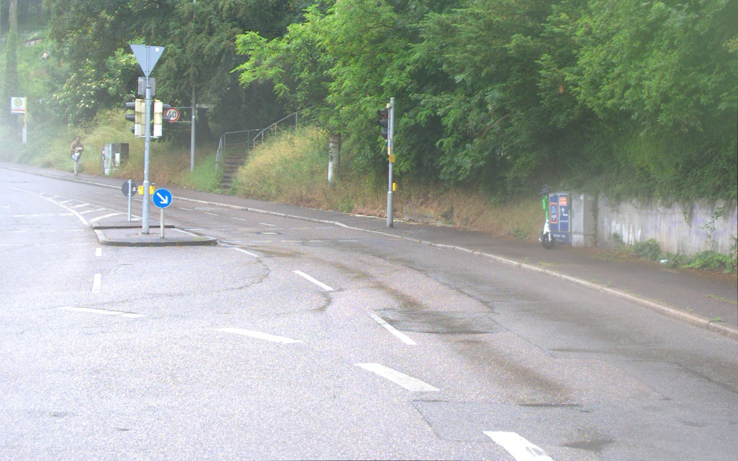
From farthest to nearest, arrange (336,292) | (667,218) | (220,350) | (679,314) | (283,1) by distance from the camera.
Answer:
1. (283,1)
2. (667,218)
3. (336,292)
4. (679,314)
5. (220,350)

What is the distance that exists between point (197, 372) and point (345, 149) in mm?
31378

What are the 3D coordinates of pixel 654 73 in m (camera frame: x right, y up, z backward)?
(4.40, 2.32, -20.18)

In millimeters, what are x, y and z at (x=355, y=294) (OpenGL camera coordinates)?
(-149, -925, -17942)

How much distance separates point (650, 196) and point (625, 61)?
4302mm

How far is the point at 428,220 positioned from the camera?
117 feet

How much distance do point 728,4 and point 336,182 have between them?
23549 mm

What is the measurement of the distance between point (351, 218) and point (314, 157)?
31.2 feet

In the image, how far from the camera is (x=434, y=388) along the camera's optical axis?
34.0 feet

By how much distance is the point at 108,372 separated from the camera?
36.2 ft

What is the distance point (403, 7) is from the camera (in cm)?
3472

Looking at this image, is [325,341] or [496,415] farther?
[325,341]

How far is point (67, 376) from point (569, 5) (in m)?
17.2

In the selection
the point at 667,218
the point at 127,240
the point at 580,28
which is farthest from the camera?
the point at 127,240

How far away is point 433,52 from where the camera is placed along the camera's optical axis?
109ft

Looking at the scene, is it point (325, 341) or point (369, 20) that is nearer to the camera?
point (325, 341)

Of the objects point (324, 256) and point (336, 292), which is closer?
point (336, 292)

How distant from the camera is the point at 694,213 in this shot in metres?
22.4

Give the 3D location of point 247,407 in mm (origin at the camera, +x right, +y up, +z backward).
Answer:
(-850, -1290, -9400)

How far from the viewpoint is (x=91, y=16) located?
5241 cm

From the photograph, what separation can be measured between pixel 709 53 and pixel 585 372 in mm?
9745

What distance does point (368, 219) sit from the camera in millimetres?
36261

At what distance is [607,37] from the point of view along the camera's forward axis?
22133 mm
